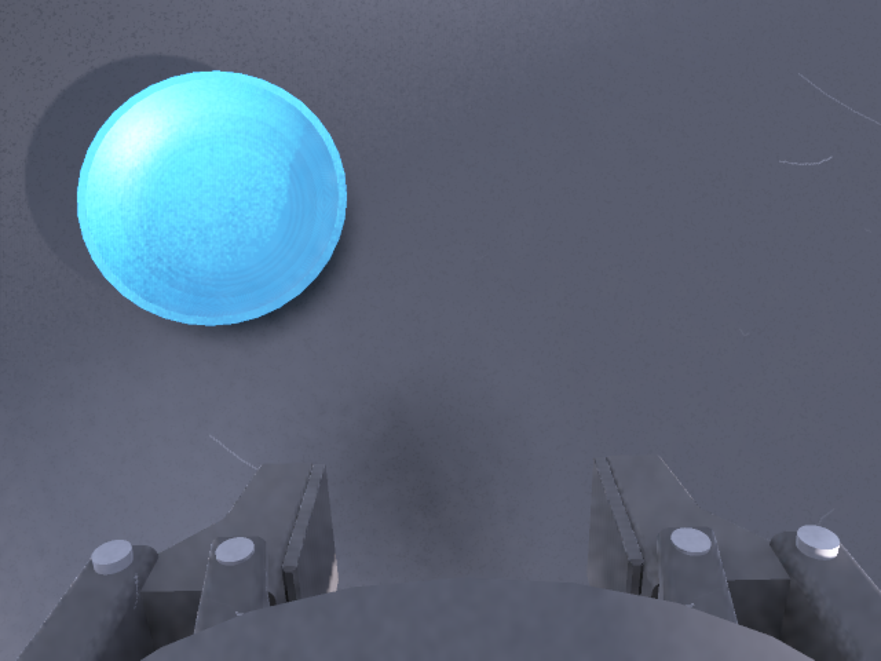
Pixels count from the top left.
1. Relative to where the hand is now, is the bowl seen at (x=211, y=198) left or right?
left
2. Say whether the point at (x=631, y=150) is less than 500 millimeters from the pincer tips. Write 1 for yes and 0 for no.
1
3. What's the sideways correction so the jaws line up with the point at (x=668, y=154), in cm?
right: 9.0
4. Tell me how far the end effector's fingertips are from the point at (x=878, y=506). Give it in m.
0.245
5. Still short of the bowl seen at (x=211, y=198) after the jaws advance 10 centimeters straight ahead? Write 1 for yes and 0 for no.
1
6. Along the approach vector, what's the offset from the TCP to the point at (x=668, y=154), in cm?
21.1
